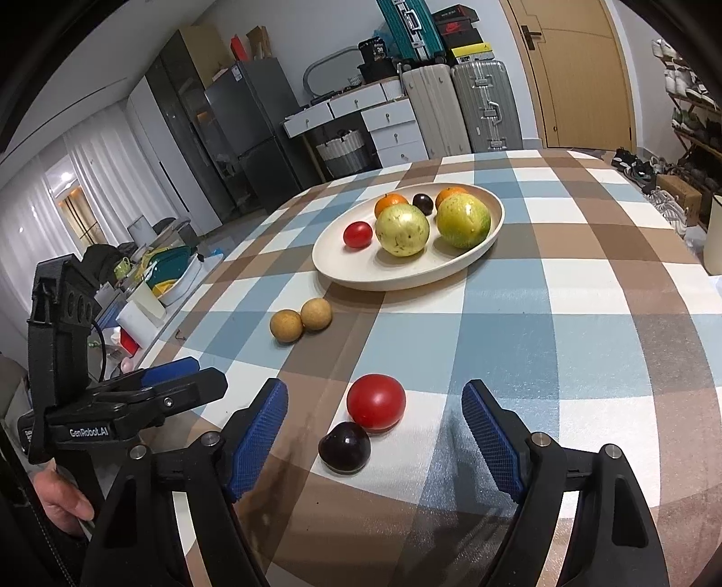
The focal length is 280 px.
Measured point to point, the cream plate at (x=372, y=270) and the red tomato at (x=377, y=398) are 17.1 centimetres apart.
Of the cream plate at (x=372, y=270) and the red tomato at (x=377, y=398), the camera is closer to the red tomato.
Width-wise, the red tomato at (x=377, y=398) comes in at 3.5 centimetres.
